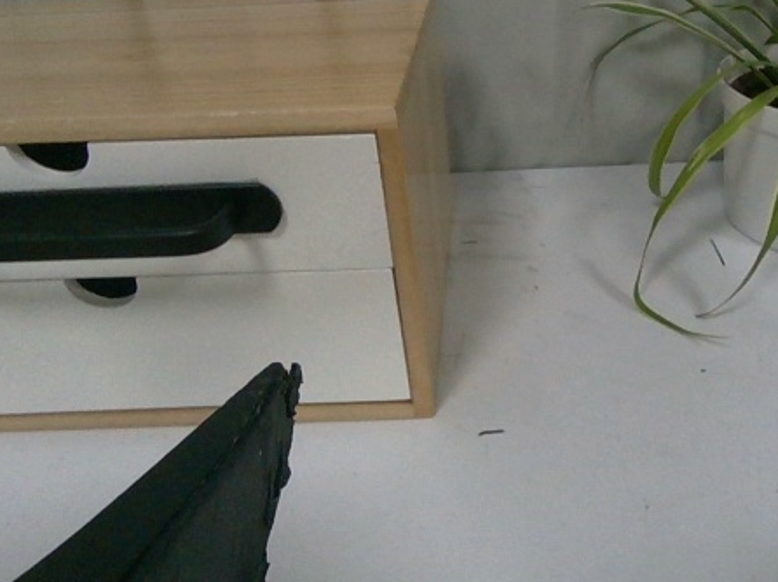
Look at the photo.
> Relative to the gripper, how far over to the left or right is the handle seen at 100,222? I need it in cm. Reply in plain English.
That's 19.5 cm to the left.
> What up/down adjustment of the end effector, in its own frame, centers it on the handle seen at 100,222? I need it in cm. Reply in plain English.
Move the gripper 9.9 cm down.
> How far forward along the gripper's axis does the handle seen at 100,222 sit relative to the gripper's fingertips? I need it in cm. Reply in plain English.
20.5 cm ahead.
